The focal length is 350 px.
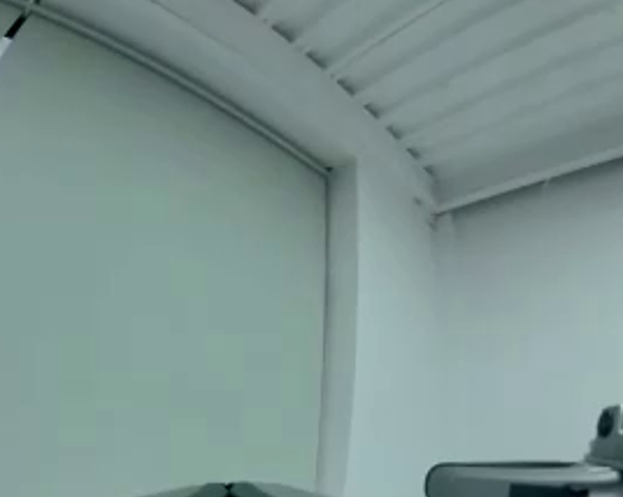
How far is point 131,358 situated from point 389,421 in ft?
4.036

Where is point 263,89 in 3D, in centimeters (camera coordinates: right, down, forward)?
(-19.8, -75.7, 162.1)

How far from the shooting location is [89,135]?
1.109m

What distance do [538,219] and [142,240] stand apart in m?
2.330

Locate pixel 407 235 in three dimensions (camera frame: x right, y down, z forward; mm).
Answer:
(590, -83, 2218)

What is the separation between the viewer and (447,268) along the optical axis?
7.998 ft

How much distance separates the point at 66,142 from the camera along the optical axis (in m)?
1.038

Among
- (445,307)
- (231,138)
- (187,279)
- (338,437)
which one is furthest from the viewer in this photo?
(445,307)

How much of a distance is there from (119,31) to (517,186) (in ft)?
7.931

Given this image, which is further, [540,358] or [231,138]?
[540,358]

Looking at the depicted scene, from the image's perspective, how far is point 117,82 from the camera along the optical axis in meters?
1.256

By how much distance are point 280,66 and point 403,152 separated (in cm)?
101.9

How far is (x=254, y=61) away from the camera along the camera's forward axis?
1.518 metres

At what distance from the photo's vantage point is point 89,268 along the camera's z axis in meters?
0.986

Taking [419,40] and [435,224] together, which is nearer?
[419,40]

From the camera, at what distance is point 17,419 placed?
2.280ft

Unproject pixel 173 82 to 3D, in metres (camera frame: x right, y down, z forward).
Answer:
(-0.588, -0.781, 1.470)

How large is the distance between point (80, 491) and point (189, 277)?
32.96 inches

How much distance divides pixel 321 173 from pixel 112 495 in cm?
185.4

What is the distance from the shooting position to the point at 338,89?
75.47 inches

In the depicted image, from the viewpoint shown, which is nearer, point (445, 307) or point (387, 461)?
point (387, 461)

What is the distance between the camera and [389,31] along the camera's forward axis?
164.7cm

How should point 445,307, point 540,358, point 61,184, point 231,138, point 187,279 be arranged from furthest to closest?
point 445,307
point 540,358
point 231,138
point 187,279
point 61,184
